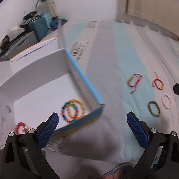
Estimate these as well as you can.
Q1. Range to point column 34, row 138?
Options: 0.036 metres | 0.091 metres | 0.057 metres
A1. 0.057 metres

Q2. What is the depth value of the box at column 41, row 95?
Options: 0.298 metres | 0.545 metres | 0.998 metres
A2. 0.298 metres

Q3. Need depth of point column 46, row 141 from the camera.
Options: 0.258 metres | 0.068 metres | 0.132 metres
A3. 0.068 metres

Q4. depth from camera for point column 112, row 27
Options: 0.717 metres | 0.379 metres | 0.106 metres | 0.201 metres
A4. 0.717 metres

